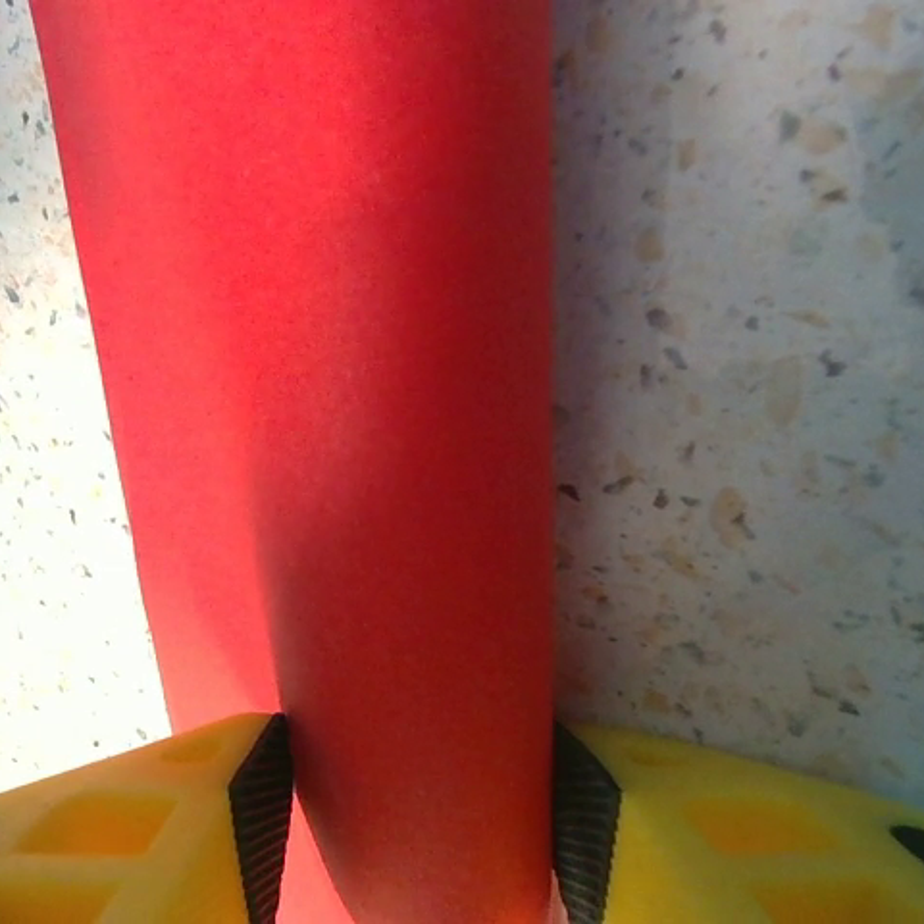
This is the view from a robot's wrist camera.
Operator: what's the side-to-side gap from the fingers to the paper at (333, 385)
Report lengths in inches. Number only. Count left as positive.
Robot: 0.3
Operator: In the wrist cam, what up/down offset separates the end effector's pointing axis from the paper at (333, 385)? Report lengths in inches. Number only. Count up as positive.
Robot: 2.0
